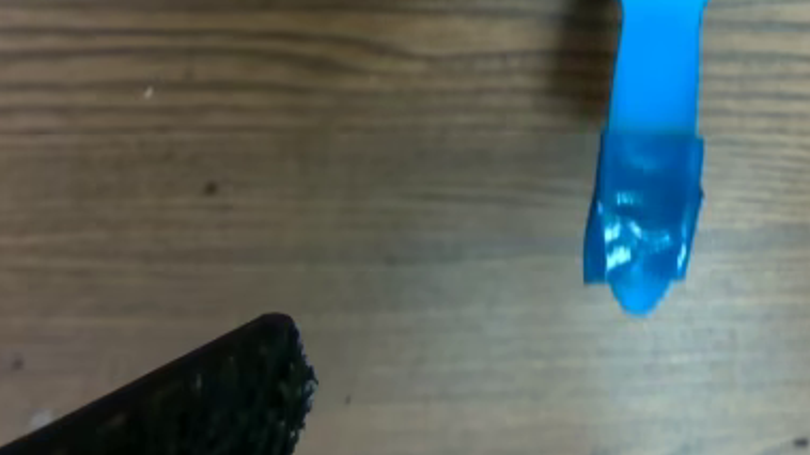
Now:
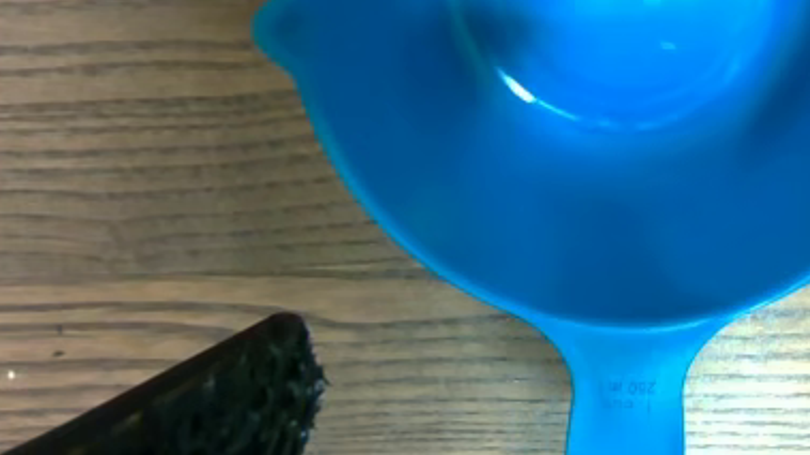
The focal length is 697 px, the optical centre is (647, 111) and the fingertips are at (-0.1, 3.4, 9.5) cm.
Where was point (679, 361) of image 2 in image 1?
out of view
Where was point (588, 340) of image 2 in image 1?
out of view
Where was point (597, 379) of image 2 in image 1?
[642, 4]
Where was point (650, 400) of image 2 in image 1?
[679, 22]
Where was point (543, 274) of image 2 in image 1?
out of view
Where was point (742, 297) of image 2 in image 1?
out of view
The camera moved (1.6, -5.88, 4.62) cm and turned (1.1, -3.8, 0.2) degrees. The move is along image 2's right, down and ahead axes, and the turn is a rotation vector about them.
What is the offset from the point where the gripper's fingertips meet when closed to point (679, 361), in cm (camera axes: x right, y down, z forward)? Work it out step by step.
Match in image 1: out of view, so can't triangulate
Depth ≈ 10.2 cm
Right of the camera = (x - centre x) * depth / focal length = (679 - 647) * 10.2 / 697 = 0.5 cm
Down from the camera = (y - centre y) * depth / focal length = (361 - 111) * 10.2 / 697 = 3.7 cm
Offset = (right, down, depth) - fingertips = (0.5, 3.7, 10.2) - (-0.1, 3.4, 9.5) = (0.6, 0.3, 0.7) cm
Between the fingers? yes
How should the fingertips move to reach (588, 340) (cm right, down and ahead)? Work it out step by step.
Match in image 1: out of view, so can't triangulate
Depth ≈ 10.0 cm
Right of the camera = (x - centre x) * depth / focal length = (588 - 647) * 10.0 / 697 = -0.8 cm
Down from the camera = (y - centre y) * depth / focal length = (340 - 111) * 10.0 / 697 = 3.3 cm
Offset = (right, down, depth) - fingertips = (-0.8, 3.3, 10.0) - (-0.1, 3.4, 9.5) = (-0.7, -0.1, 0.5) cm
Between the fingers? yes
